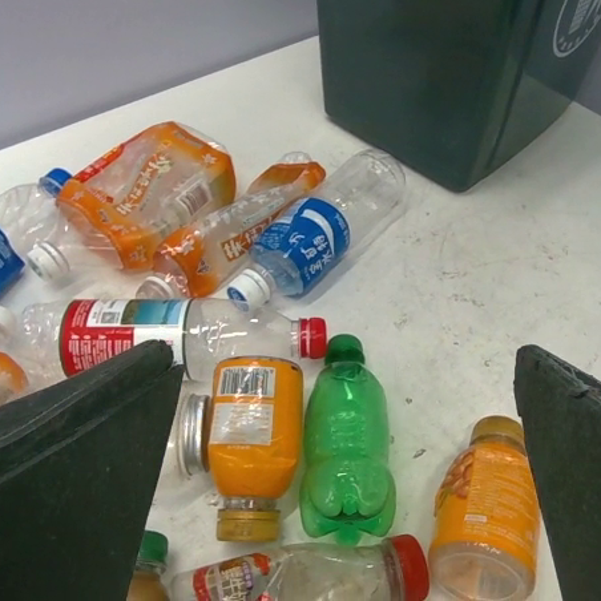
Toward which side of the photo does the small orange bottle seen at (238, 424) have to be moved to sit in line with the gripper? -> right
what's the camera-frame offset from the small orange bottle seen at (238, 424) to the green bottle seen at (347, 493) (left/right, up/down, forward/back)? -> 7.0 cm right, 3.6 cm down and 2.2 cm back
